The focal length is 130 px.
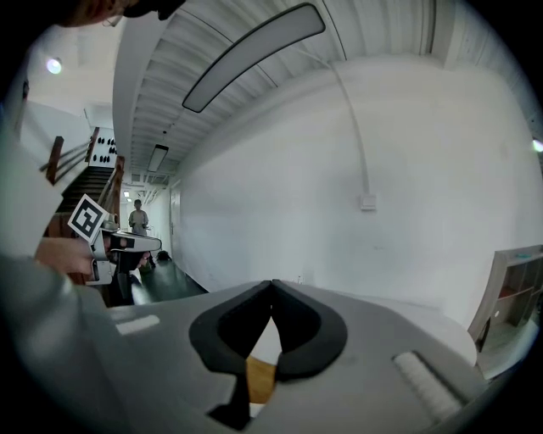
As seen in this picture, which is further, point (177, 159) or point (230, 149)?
point (177, 159)

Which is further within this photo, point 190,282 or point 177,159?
point 177,159

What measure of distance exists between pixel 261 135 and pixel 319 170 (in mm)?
701

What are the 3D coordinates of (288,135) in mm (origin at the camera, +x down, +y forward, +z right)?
(-681, 946, 146)

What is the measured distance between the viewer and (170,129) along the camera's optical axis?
1.443 m

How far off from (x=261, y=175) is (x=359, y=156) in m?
0.783

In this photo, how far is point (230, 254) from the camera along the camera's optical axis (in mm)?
1400

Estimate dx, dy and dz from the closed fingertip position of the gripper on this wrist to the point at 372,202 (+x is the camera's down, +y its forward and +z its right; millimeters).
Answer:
(-139, 506, 580)

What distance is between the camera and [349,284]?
2.307 ft

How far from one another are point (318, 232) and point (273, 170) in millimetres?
619

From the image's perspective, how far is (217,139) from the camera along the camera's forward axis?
1.572 meters

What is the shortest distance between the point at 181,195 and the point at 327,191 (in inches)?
109.46

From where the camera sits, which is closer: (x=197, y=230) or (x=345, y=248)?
(x=345, y=248)

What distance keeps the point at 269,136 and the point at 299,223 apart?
2.743ft

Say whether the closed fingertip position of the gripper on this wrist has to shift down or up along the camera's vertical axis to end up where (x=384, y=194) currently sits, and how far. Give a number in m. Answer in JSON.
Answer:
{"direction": "up", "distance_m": 0.185}

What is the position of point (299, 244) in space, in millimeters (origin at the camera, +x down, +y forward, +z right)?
(203, 917, 212)

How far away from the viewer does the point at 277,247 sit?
40.51 inches

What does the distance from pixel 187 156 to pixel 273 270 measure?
2.777 m

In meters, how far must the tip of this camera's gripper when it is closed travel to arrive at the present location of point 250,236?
1.124

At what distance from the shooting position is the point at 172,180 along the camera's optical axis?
2939 mm

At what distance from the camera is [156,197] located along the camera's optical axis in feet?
14.620

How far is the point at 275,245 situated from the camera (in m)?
1.044

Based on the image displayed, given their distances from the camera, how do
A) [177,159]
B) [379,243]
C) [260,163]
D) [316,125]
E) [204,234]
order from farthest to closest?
[177,159] > [204,234] > [260,163] > [316,125] > [379,243]

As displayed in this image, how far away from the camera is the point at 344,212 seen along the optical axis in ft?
2.417

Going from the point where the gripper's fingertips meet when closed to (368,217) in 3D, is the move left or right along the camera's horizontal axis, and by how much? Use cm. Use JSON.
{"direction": "right", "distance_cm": 58.8}

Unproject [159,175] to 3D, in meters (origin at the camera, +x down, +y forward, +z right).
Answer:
(-1.247, 3.026, -3.351)

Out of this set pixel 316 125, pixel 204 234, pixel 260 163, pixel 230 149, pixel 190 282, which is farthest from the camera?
pixel 190 282
